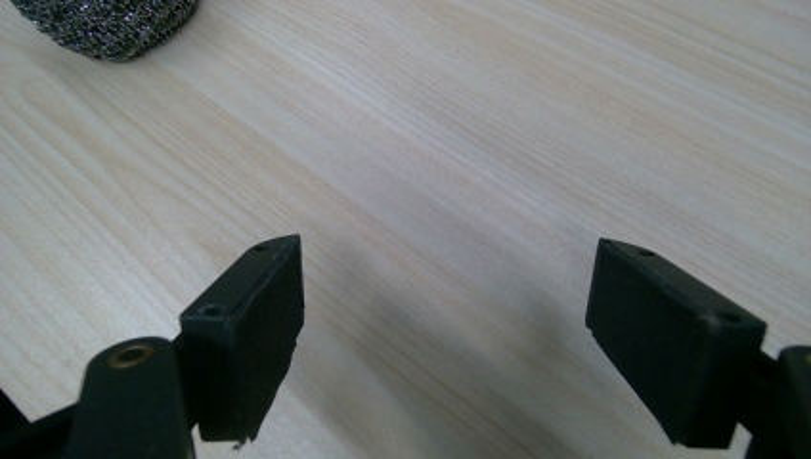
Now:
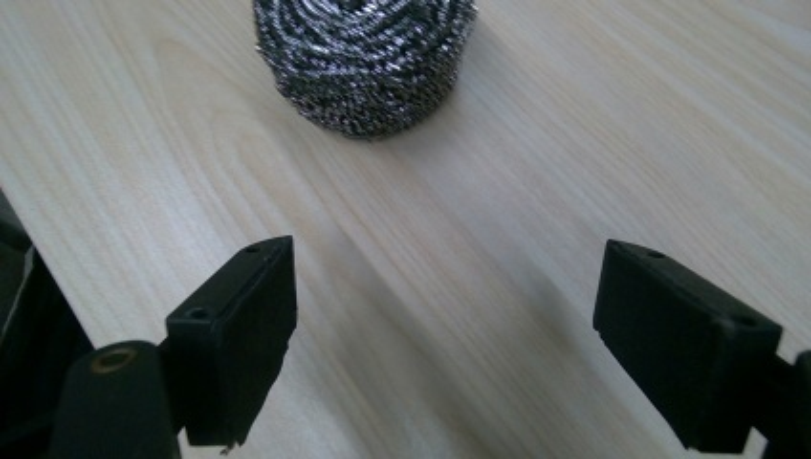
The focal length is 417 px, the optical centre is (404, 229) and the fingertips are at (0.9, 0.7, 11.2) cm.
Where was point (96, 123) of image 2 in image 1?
out of view
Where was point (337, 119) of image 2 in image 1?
[82, 34]
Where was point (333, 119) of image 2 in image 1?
[79, 36]
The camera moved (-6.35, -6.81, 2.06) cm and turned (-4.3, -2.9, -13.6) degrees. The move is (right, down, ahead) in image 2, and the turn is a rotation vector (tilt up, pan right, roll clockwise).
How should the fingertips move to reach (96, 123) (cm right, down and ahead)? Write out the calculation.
Match in image 1: out of view, so can't triangulate
Estimated depth ≈ 14.0 cm
Right of the camera ≈ -10.5 cm
Down from the camera ≈ -3.6 cm
Offset = (right, down, depth) - fingertips = (-10.5, -3.6, 14.0) - (0.9, 0.7, 11.2) = (-11.4, -4.3, 2.8) cm
Would closing now pinch that exact spot? no
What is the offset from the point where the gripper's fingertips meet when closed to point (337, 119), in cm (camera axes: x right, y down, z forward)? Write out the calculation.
Match in image 1: (82, 34)
Lens distortion: small
Corrected for the turn = (82, 34) rotated by (4.3, 2.9, 13.6) degrees = (159, -68)
Disparity in y = -68 - 119 = -187 px
Pixels from centre = -68 - 229 = -297 px
Depth = (focal length · move down - pixels from centre · move ahead) / disparity = (417 · (-6.81) - (-297) · 2.06) / (-187) = (-2839.77 - (-611.82)) / (-187) = -2227.95 / (-187) = 11.9 cm
Right of the camera = (x - centre x) · depth / focal length = (337 - 404) · 11.9 / 417 = -1.9 cm
Down from the camera = (y - centre y) · depth / focal length = (119 - 229) · 11.9 / 417 = -3.1 cm
Offset = (right, down, depth) - fingertips = (-1.9, -3.1, 11.9) - (0.9, 0.7, 11.2) = (-2.8, -3.8, 0.7) cm
Would closing now pinch that exact spot? no
